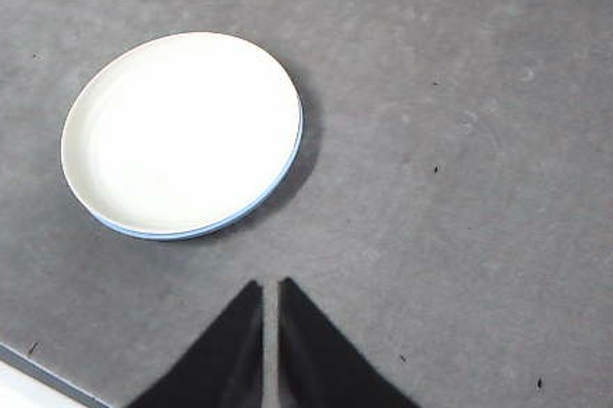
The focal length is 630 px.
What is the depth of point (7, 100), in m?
0.631
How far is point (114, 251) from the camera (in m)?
0.502
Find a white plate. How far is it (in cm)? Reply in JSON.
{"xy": [180, 137], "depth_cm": 54.1}
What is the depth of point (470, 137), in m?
0.491
